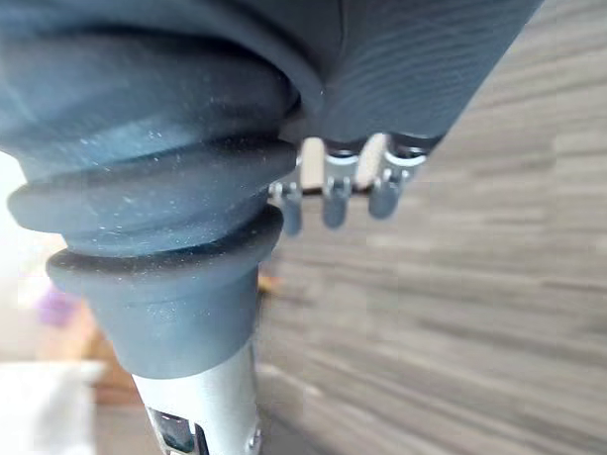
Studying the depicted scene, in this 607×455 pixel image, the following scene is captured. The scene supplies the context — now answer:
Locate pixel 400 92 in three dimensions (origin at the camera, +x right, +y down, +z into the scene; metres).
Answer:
(0.022, -0.031, 0.072)

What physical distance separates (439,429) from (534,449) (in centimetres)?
13.4

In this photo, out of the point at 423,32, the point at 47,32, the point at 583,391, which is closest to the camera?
the point at 47,32

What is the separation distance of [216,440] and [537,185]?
29.03 inches

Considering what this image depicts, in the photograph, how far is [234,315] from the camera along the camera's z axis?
7.4 cm

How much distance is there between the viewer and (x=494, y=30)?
0.193 feet

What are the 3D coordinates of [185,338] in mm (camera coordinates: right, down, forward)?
(-28, 26, 69)

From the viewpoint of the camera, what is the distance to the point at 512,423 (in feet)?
1.53

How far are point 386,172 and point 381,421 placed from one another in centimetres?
58.0

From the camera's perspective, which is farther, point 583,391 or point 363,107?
point 583,391

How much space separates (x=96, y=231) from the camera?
53 mm

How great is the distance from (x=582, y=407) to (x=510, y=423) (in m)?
0.10

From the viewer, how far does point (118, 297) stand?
61 millimetres

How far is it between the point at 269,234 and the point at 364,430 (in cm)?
63.4

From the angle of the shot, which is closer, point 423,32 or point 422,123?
point 423,32

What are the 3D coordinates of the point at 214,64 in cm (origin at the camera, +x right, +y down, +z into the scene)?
(-1.3, -2.3, 4.4)

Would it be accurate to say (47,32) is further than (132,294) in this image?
No

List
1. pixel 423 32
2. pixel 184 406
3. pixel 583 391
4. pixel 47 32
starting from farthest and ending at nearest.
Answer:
pixel 583 391, pixel 184 406, pixel 423 32, pixel 47 32

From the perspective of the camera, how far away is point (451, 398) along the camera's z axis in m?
0.52

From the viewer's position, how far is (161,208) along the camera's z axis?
0.164 feet

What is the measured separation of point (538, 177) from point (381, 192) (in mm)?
642

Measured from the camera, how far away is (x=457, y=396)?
516 millimetres

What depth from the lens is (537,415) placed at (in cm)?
45.6
